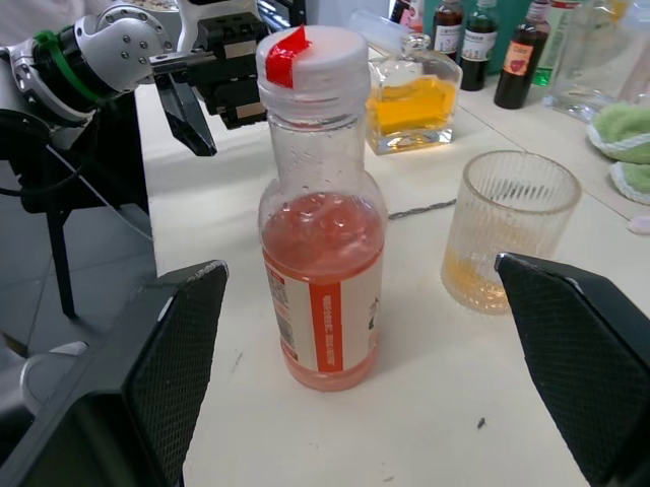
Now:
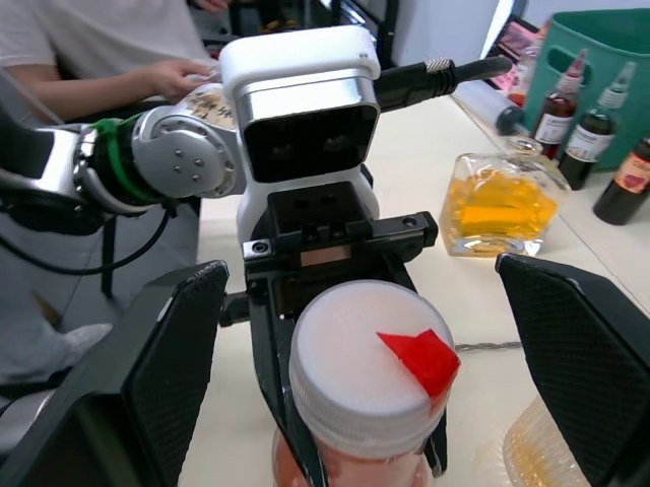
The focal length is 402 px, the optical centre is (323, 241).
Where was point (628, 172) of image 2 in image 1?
[512, 59]
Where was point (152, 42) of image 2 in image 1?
hidden
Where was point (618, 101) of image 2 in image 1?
[492, 1]
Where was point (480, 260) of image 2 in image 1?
[404, 153]
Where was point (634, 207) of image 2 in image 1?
[524, 90]
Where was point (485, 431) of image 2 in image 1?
[425, 268]
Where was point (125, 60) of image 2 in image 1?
hidden
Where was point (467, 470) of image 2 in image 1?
[414, 296]
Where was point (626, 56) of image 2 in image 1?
out of view
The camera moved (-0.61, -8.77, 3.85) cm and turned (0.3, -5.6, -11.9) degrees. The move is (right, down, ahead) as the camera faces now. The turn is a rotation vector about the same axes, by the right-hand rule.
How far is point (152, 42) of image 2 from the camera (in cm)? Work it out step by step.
Match in image 1: hidden, so can't triangulate
Depth by eye: about 90.9 cm
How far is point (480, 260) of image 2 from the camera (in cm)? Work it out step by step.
Match in image 1: (404, 153)
Lens distortion: small
With the camera's turn undone = (404, 153) rotated by (-0.3, 5.6, 11.9) degrees = (462, 176)
Parallax in y = 176 - 260 = -84 px
Pixels from centre = 176 - 241 = -65 px
Depth = (focal length * move down - pixels from centre * move ahead) / parallax = (402 * (-8.77) - (-65) * 3.85) / (-84) = (-3525.54 - (-250.25)) / (-84) = -3275.29 / (-84) = 39.0 cm
